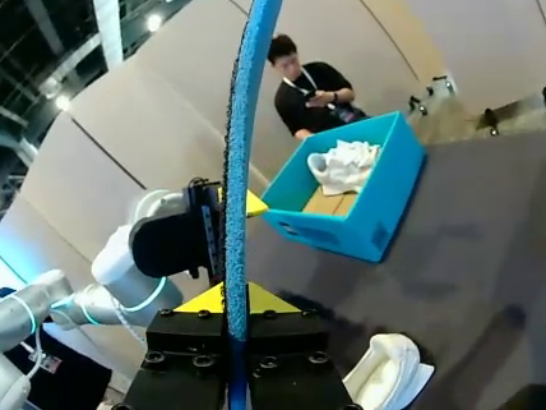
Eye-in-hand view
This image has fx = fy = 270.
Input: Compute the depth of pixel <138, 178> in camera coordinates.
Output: approx. 147.9 cm
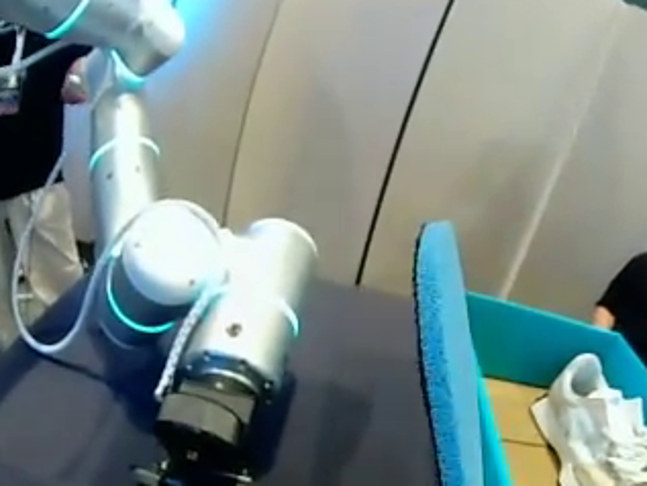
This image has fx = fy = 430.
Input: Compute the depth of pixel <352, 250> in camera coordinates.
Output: approx. 167.6 cm
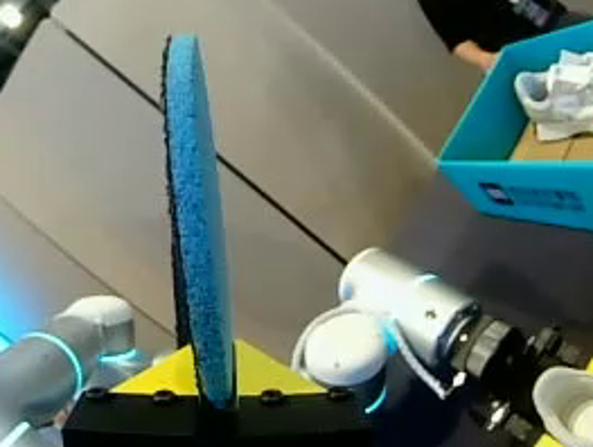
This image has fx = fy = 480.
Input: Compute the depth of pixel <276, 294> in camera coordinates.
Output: approx. 184.0 cm
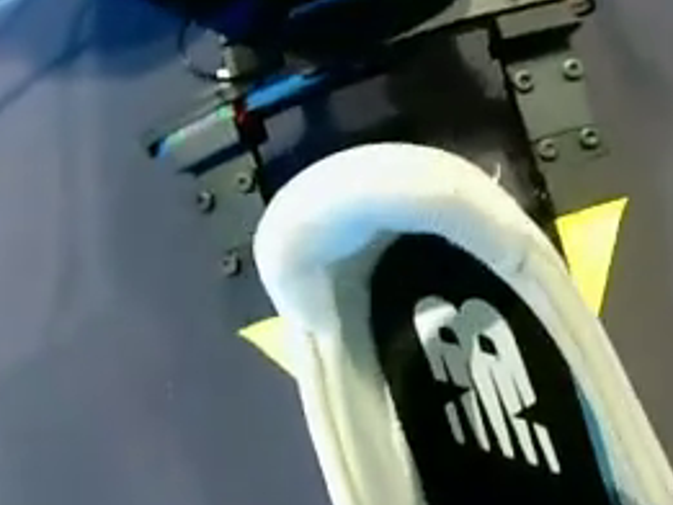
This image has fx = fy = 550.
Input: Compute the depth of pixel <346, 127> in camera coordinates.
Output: approx. 22.4 cm
